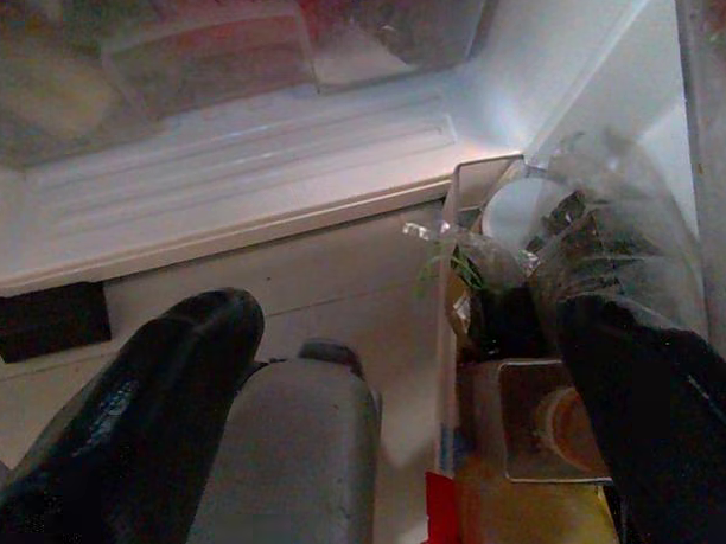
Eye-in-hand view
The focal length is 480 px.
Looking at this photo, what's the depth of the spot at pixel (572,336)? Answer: 9.8 centimeters
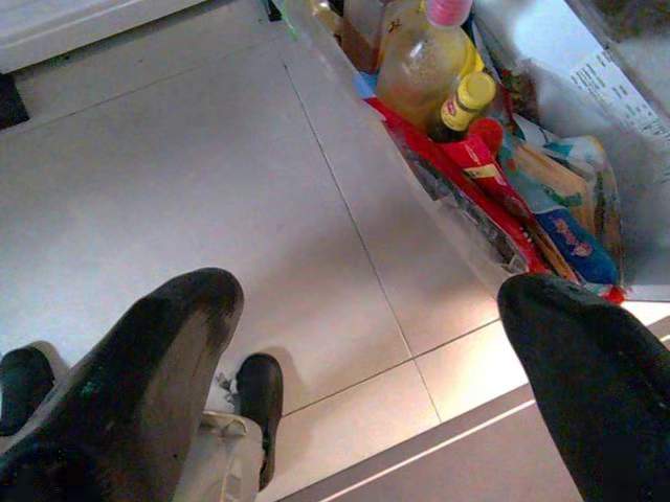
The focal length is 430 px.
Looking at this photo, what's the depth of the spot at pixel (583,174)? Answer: 34.4 centimeters
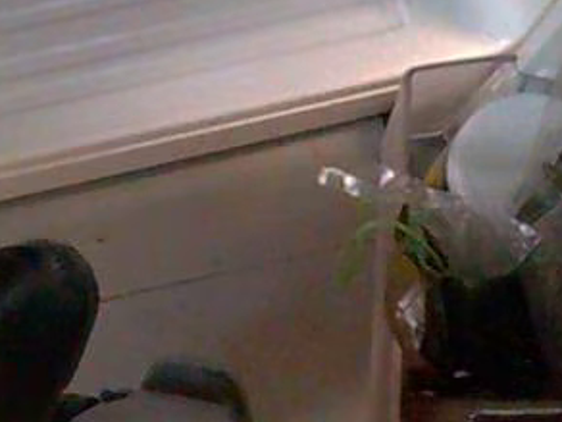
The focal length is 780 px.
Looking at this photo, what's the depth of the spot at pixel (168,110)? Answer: 49.7 centimeters
